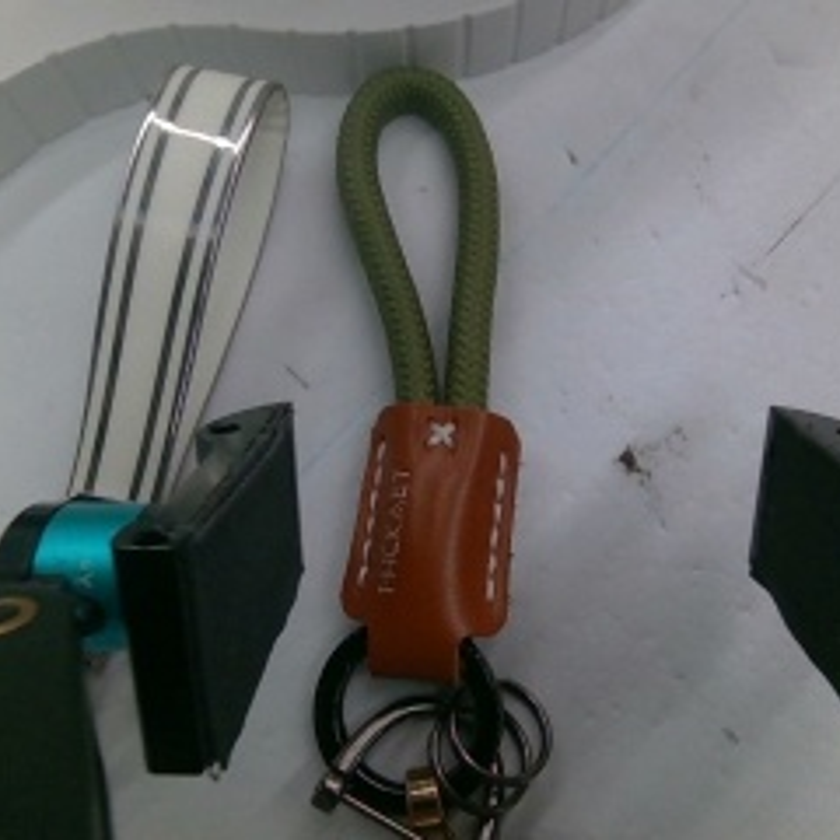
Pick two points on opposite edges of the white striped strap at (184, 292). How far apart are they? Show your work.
True span ≈ 2.3 cm
Endpoints: (106, 272), (241, 307)
Apparent span = sqrt((241 - 106)^2 + (307 - 272)^2) = 139 px
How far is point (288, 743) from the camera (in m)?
0.112
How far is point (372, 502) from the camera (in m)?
0.111
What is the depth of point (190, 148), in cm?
11.5
